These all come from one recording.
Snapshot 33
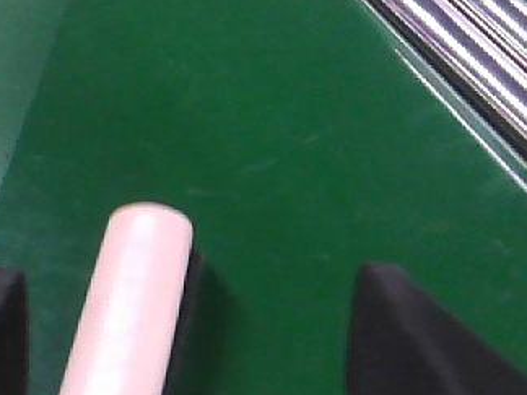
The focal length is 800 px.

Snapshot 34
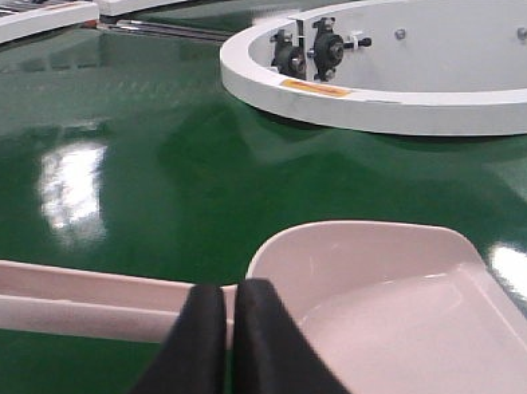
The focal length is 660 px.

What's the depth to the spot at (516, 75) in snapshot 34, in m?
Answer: ~1.128m
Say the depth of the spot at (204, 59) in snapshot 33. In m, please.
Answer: ~0.460m
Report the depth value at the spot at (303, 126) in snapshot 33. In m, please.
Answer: ~0.443m
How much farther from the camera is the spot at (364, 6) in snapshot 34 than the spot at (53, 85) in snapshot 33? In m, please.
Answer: 0.698m
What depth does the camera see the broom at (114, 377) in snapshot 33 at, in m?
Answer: ~0.310m
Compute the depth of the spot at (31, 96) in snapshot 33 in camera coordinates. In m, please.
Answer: ~0.435m
